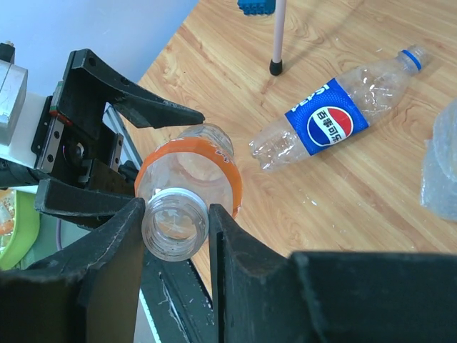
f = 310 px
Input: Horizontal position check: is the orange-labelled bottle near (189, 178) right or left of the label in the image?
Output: left
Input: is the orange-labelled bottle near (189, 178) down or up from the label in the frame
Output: down
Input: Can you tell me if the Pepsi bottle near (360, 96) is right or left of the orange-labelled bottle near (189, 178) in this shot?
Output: right
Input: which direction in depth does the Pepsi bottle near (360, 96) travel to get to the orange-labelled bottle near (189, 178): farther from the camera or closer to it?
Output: closer
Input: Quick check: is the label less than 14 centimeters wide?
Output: yes
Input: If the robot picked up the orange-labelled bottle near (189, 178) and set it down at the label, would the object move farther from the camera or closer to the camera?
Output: farther
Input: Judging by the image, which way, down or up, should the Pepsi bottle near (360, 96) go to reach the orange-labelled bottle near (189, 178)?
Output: down
